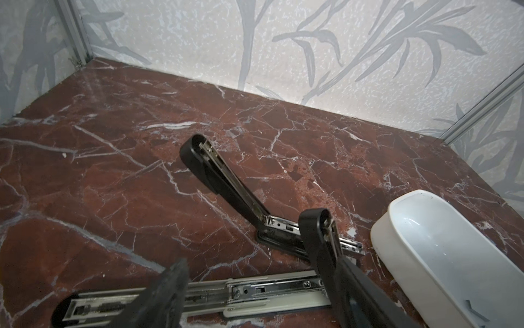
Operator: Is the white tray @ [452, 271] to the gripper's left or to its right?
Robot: Confirmed: right.
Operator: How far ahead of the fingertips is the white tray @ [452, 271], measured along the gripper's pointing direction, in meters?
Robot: About 0.135 m along the axis.
